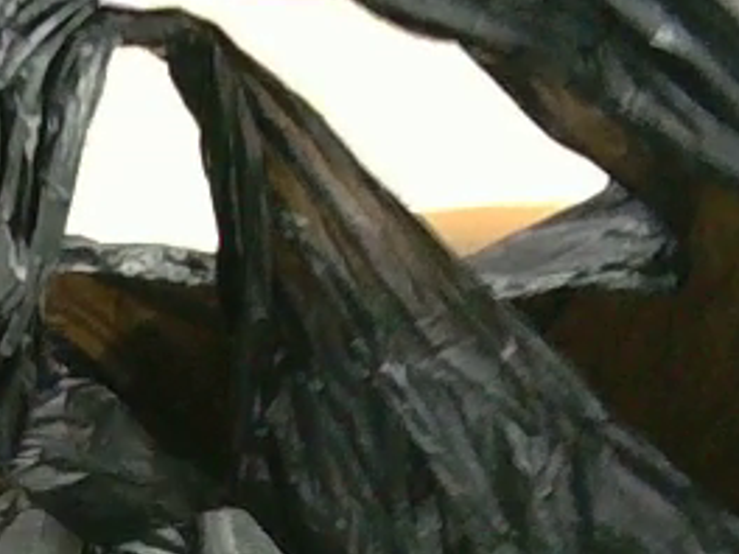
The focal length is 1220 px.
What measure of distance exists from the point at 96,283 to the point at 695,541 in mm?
78

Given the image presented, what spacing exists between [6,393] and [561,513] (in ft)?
0.21

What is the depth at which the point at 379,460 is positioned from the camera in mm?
142

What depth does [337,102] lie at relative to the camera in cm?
70.1

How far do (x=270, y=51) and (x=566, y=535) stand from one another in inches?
24.11

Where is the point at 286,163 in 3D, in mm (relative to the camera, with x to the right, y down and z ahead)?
(-10, -13, 140)

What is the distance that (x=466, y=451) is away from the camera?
0.467 feet

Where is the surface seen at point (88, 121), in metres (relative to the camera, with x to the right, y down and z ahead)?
(-0.029, -0.016, 0.123)

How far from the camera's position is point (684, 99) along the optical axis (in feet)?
0.44

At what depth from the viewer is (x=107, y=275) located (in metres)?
0.14

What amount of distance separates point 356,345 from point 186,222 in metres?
0.48

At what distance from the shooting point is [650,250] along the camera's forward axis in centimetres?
15.3

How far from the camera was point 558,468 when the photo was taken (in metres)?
0.14

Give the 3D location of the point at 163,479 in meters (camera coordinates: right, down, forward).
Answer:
(-0.023, 0.023, 0.135)

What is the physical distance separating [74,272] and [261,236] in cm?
2.4

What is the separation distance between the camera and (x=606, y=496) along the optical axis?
14.7 centimetres

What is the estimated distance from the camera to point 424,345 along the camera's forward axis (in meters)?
0.14
